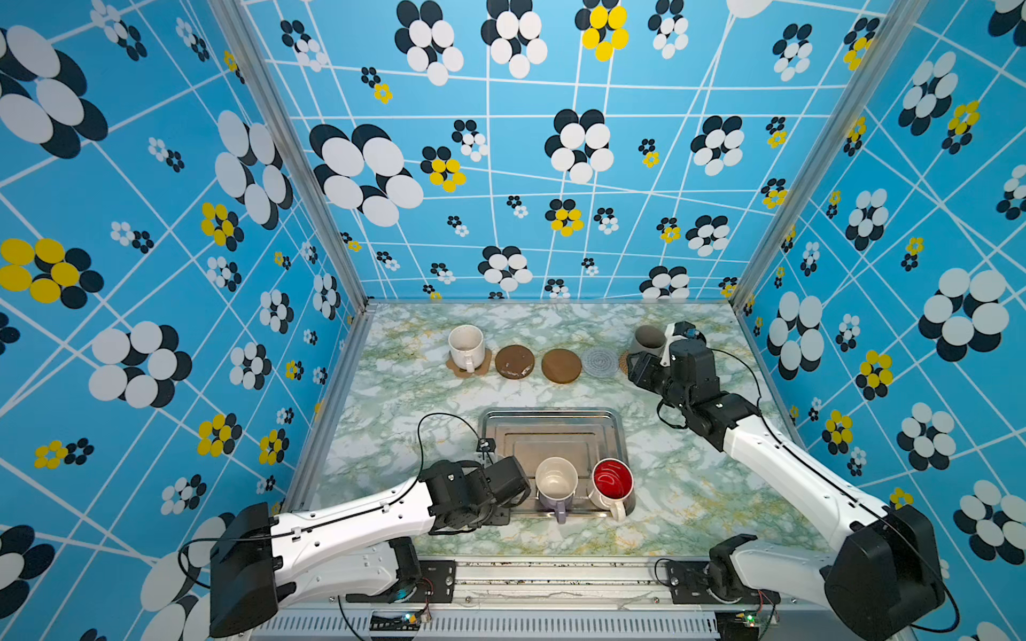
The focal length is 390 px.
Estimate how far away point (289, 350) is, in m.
0.91
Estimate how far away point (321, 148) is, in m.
0.90
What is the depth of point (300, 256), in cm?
95.9
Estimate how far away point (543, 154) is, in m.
0.93
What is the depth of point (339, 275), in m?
1.15
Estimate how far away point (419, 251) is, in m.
1.14
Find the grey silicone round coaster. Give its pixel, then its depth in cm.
(599, 362), 107.6 cm
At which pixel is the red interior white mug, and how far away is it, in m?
(613, 479), 0.860 m
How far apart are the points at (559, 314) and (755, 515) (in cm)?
69.5
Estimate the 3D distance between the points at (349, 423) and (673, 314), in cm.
96.0
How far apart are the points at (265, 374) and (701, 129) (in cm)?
108.8
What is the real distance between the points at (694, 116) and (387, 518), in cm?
96.0
